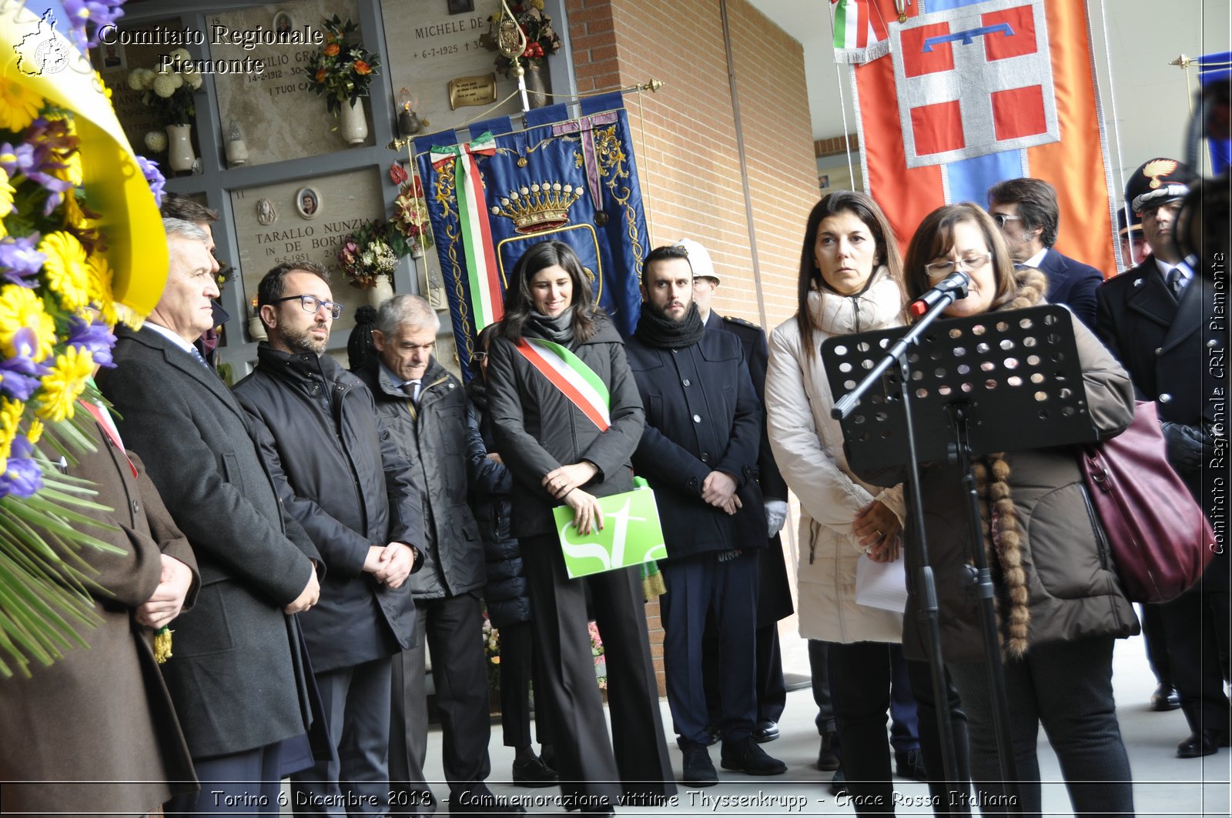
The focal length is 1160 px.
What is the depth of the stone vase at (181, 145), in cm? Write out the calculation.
Edge pixels: (179, 124), (183, 172)
Real size parallel to the image plane ~ 25.8 cm
Size in pixels = sqrt((183 - 179)**2 + (172 - 124)**2) = 48 px
Depth = focal length * real size / size in pixels = 1160 * 25.8 / 48 = 623.5 cm
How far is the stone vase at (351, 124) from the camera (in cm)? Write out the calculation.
Edge pixels: (347, 101), (356, 144)
Real size parallel to the image plane ~ 23.5 cm
Size in pixels = sqrt((356 - 347)**2 + (144 - 101)**2) = 44 px
Depth = focal length * real size / size in pixels = 1160 * 23.5 / 44 = 619.5 cm
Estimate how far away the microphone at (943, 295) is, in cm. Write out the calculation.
Edge pixels: (912, 315), (969, 278)
Real size parallel to the image plane ~ 14.0 cm
Size in pixels = sqrt((969 - 912)**2 + (315 - 278)**2) = 68 px
Depth = focal length * real size / size in pixels = 1160 * 14.0 / 68 = 238.8 cm
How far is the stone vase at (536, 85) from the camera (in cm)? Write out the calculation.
Edge pixels: (531, 63), (541, 107)
Real size parallel to the image plane ~ 23.0 cm
Size in pixels = sqrt((541 - 531)**2 + (107 - 63)**2) = 45 px
Depth = focal length * real size / size in pixels = 1160 * 23.0 / 45 = 592.9 cm
